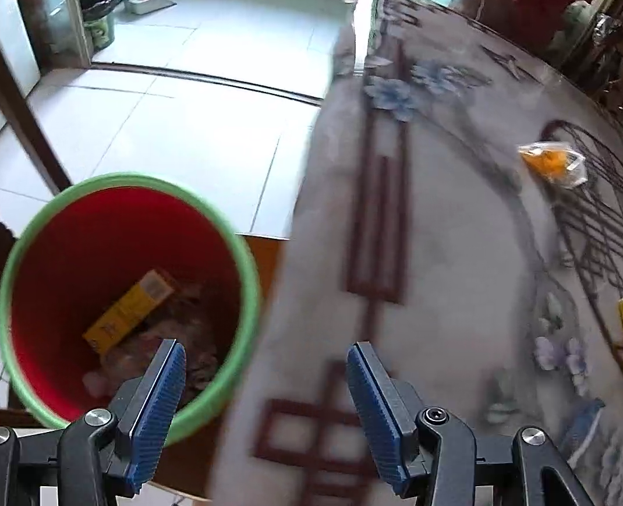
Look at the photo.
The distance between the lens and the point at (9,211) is 89.1 cm.
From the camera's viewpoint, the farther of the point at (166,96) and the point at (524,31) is the point at (166,96).
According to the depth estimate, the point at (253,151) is 119.7 cm from the camera.
